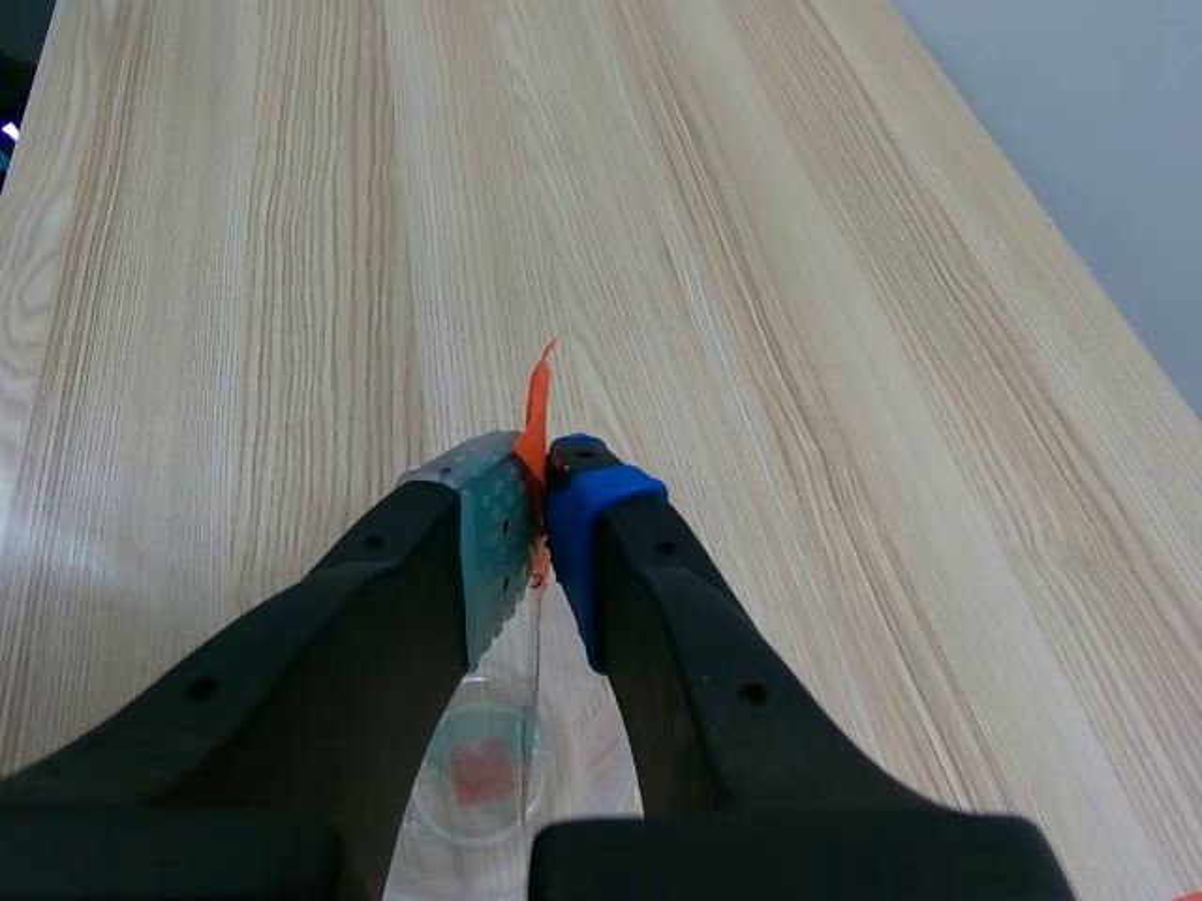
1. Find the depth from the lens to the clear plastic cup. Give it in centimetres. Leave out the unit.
26.9
